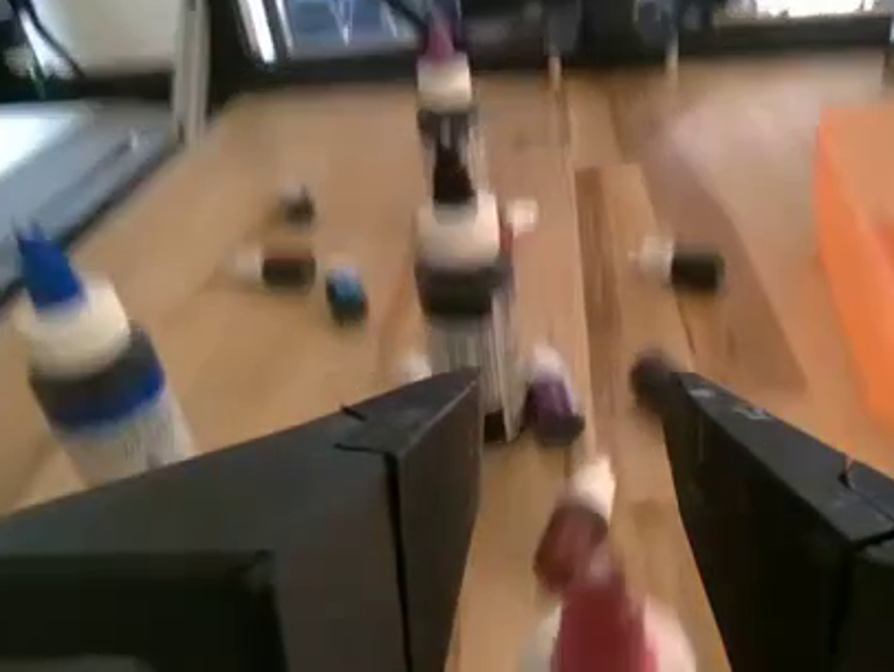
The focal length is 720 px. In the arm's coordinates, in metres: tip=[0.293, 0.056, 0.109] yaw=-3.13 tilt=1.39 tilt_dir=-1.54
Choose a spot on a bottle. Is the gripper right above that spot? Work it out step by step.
Bottle: at (108, 404)
Going straight down, the gripper lands: below the picture
Gap right in the picture ≈ -0.133 m
Gap up in the picture ≈ 0.073 m
Picture right, in the arm's axes = (cos(yaw), sin(yaw)) = (cos(-3.13), sin(-3.13)) = (-1.000, -0.012)
Picture up, in the arm's axes = (-sin(yaw), cos(yaw)) = (0.012, -1.000)
Move = gap right × picture right + gap up × picture up = -0.133 × (-1.000, -0.012) + 0.073 × (0.012, -1.000) = (0.134, -0.071) m
New position = tip + move = (0.293, 0.056) + (0.134, -0.071) = (0.427, -0.015) m
Distance to move = √(0.134² + (-0.071)²) = 0.152 m
Lined up (within 0.02 m)? 0.152 ≥ 0.02, so no
